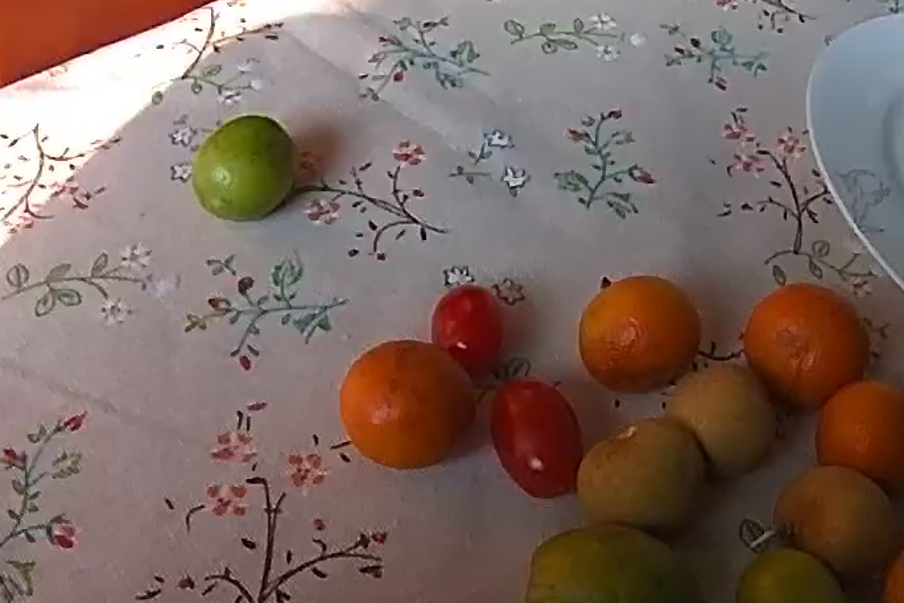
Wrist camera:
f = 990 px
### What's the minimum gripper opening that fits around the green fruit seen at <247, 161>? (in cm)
Somewhere near 3.0 cm.

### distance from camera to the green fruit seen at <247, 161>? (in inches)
It's roughly 10.8 in from the lens.

